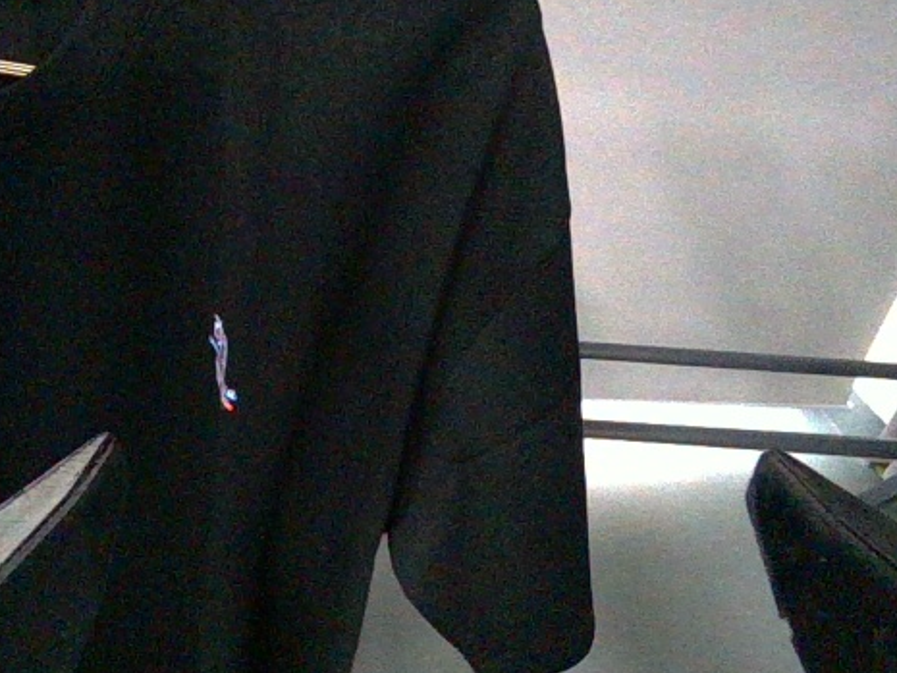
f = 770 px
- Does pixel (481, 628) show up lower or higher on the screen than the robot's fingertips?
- In the photo, pixel (481, 628) appears lower than the robot's fingertips.
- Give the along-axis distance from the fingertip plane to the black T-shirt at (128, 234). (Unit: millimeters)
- That'd be 174 mm.
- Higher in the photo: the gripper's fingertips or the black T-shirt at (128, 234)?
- The black T-shirt at (128, 234) is higher in the photo.
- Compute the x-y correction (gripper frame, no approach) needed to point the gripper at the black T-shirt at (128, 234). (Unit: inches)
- It's 3.6 in left and 1.7 in down.
